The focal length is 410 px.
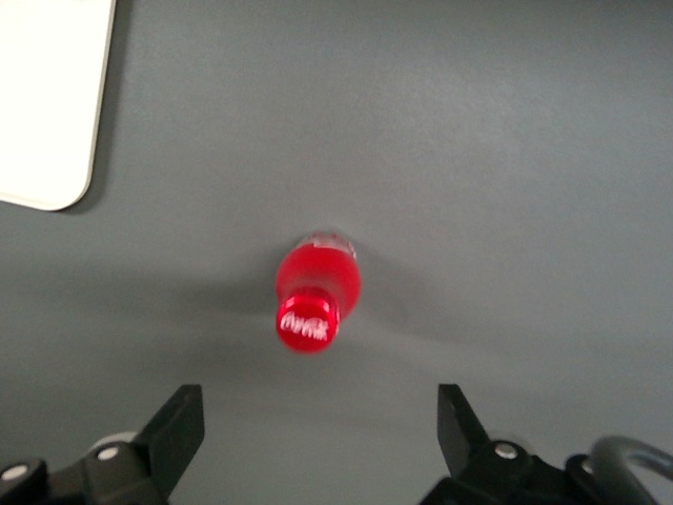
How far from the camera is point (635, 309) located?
34.7 cm

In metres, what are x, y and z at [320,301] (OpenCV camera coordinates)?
(-0.008, 0.019, 0.163)

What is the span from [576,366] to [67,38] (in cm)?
50.2

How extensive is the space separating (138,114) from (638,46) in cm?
40.5

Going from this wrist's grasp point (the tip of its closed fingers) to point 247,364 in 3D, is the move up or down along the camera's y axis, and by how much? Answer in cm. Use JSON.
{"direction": "down", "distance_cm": 4.3}

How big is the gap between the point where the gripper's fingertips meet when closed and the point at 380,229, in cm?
20.1

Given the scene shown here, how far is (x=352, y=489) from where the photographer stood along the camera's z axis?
1.201 feet

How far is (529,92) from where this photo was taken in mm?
324

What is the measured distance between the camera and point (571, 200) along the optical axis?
335mm

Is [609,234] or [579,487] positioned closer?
[579,487]

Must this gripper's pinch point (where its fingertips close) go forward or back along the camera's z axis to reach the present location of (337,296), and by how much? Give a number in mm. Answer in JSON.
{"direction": "forward", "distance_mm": 25}

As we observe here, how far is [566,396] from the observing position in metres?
0.356

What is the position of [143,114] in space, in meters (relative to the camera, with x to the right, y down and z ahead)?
(-0.160, -0.112, 0.325)

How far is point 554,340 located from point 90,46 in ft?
1.484

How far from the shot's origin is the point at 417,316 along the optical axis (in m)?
0.346

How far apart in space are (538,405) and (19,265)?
0.466 meters

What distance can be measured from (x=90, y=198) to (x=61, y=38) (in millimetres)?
125

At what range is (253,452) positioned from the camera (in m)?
0.361

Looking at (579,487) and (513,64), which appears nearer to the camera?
(579,487)

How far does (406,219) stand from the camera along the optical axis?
0.336 meters

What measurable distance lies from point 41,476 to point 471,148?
0.324m

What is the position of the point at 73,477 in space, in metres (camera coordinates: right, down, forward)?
(-0.061, 0.051, 0.092)

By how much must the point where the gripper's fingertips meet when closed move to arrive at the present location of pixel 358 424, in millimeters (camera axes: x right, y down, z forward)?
(25, 99, 203)

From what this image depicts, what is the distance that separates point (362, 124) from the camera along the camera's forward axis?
12.86 inches

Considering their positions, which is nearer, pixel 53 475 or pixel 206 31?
pixel 53 475
